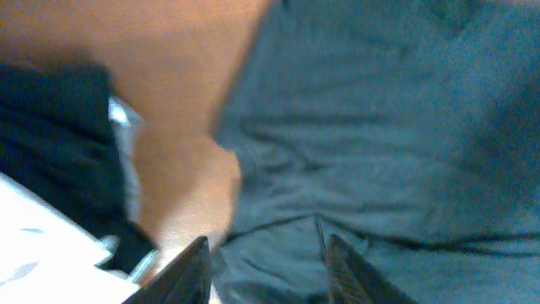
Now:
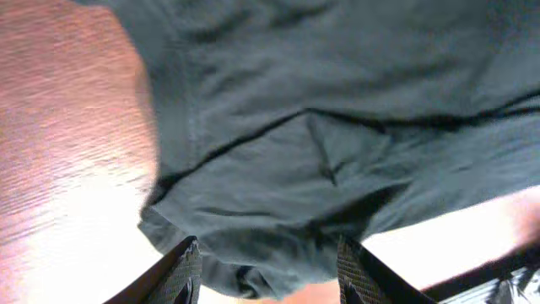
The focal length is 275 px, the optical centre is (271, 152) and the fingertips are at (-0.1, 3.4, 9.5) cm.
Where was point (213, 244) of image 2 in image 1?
[243, 289]
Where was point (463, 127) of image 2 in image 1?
[424, 250]
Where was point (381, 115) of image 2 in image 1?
[363, 228]
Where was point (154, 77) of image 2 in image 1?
[245, 183]
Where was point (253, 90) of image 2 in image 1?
[289, 198]
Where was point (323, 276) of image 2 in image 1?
out of view
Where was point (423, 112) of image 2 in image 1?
[393, 233]
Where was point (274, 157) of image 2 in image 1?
[294, 239]
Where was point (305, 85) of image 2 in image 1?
[316, 201]
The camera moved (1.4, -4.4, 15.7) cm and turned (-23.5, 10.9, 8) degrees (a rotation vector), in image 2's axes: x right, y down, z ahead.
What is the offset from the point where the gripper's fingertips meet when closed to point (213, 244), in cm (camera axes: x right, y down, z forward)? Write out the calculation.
In image 1: (243, 289)
Lens distortion: small
Corrected for the turn = (243, 289) rotated by (23.5, -10.9, -8) degrees = (205, 174)
Disparity in y = 174 - 244 = -70 px
Pixels from centre = 174 - 152 = 22 px
Depth = (focal length * move down - pixels from centre * move ahead) / disparity = (275 * (-4.4) - 22 * 15.7) / (-70) = (-1210 - 345.4) / (-70) = -1555.4 / (-70) = 22.2 cm
Right of the camera = (x - centre x) * depth / focal length = (213 - 271) * 22.2 / 275 = -4.7 cm
Down from the camera = (y - centre y) * depth / focal length = (244 - 152) * 22.2 / 275 = 7.4 cm
From the fingertips = (right, down, depth) - fingertips = (-4.7, 7.4, 22.2) - (-0.1, 3.4, 9.5) = (-4.6, 4.0, 12.7) cm
Between the fingers? no
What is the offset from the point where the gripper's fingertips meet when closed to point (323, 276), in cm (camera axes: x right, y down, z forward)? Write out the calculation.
In image 1: out of view, so can't triangulate
Depth by eye: about 27.7 cm
Right of the camera = (x - centre x) * depth / focal length = (323 - 271) * 27.7 / 275 = 5.2 cm
Down from the camera = (y - centre y) * depth / focal length = (276 - 152) * 27.7 / 275 = 12.5 cm
From the fingertips = (right, down, depth) - fingertips = (5.2, 12.5, 27.7) - (-0.1, 3.4, 9.5) = (5.3, 9.1, 18.2) cm
Between the fingers? no
